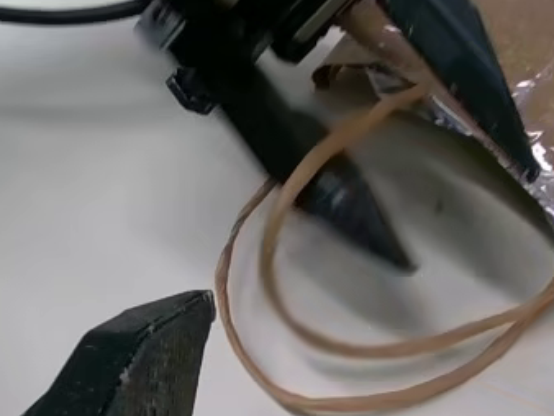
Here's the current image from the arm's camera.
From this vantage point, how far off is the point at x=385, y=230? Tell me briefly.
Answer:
15 centimeters, roughly.
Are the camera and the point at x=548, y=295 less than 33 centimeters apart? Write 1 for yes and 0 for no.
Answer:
1
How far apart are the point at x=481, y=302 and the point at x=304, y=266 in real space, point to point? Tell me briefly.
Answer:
Just about 5 centimeters.
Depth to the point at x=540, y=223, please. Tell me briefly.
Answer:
19 centimeters from the camera.
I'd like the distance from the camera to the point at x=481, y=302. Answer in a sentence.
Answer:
Its depth is about 18 centimeters.
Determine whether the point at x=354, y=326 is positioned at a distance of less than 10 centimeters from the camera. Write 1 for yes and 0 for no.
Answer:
0
